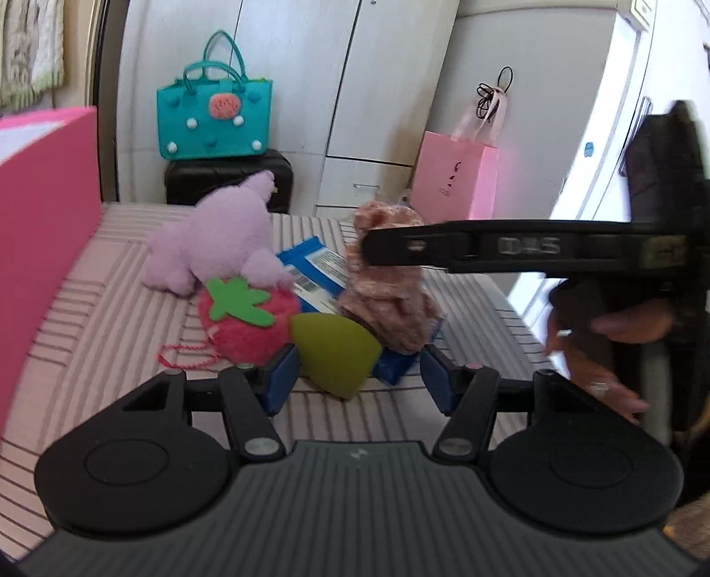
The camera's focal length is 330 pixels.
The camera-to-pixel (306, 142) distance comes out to 1006 millimetres.
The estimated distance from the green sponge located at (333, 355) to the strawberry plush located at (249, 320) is 47 millimetres.
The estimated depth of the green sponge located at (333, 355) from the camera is 163 millimetres.
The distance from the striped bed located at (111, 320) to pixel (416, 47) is 1129 millimetres.
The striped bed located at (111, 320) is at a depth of 170 millimetres.
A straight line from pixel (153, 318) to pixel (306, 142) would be 939 millimetres long.
